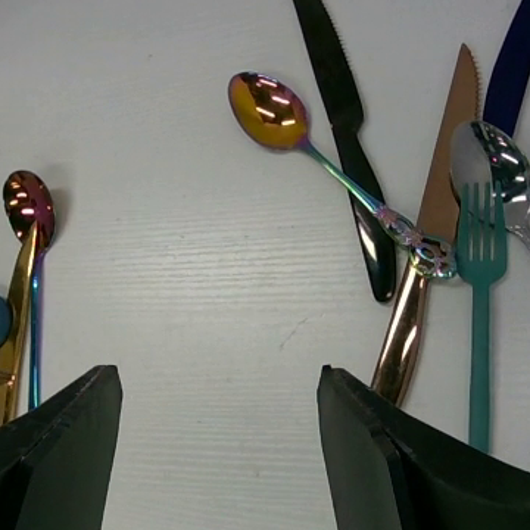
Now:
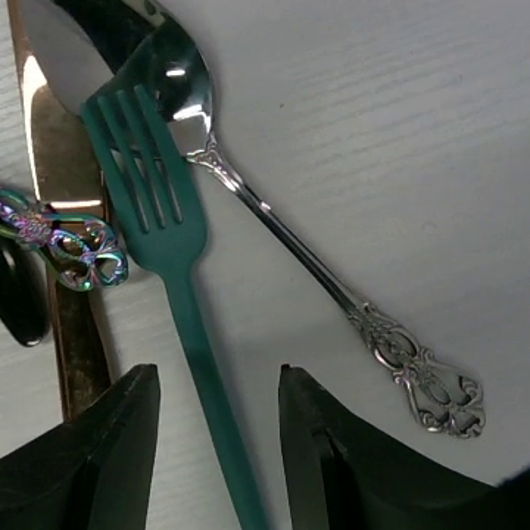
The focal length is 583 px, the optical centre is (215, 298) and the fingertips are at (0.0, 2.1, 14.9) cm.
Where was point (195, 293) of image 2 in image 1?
[489, 300]
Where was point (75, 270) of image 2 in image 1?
[426, 265]
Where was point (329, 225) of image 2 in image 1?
out of view
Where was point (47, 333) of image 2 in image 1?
[393, 297]
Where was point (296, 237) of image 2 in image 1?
out of view
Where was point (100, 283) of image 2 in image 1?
[438, 276]
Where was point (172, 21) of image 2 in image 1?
[523, 156]
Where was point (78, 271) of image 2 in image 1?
[427, 266]
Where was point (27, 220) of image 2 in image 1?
[410, 234]
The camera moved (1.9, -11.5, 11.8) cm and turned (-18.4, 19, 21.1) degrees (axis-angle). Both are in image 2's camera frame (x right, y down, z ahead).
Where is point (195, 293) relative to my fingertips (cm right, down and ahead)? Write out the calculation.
In image 1: (489, 300)
Lens distortion: small
Without the rotation = (489, 300) rotated by (18.4, -19, -21.1) degrees = (241, 53)
Parallax in y = 53 - 293 = -240 px
Pixels from centre = 53 - 298 = -245 px
Depth = (focal length * move down - pixels from centre * move ahead) / parallax = (583 * (-11.5) - (-245) * 11.8) / (-240) = (-6704.5 - (-2891)) / (-240) = -3813.5 / (-240) = 15.9 cm
Right of the camera = (x - centre x) * depth / focal length = (195 - 215) * 15.9 / 583 = -0.5 cm
Down from the camera = (y - centre y) * depth / focal length = (293 - 298) * 15.9 / 583 = -0.1 cm
From the fingertips = (right, down, depth) - fingertips = (-0.5, -0.1, 15.9) - (0.0, 2.1, 14.9) = (-0.5, -2.2, 1.0) cm
Between the fingers? no
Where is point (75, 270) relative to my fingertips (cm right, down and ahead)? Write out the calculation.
In image 1: (426, 265)
Lens distortion: small
Without the rotation = (426, 265) rotated by (18.4, -19, -21.1) degrees = (174, 34)
Parallax in y = 34 - 270 = -236 px
Pixels from centre = 34 - 298 = -264 px
Depth = (focal length * move down - pixels from centre * move ahead) / parallax = (583 * (-11.5) - (-264) * 11.8) / (-236) = (-6704.5 - (-3115.2)) / (-236) = -3589.3 / (-236) = 15.2 cm
Right of the camera = (x - centre x) * depth / focal length = (75 - 215) * 15.2 / 583 = -3.7 cm
Down from the camera = (y - centre y) * depth / focal length = (270 - 298) * 15.2 / 583 = -0.7 cm
From the fingertips = (right, down, depth) - fingertips = (-3.7, -0.7, 15.2) - (0.0, 2.1, 14.9) = (-3.7, -2.8, 0.3) cm
Between the fingers? no
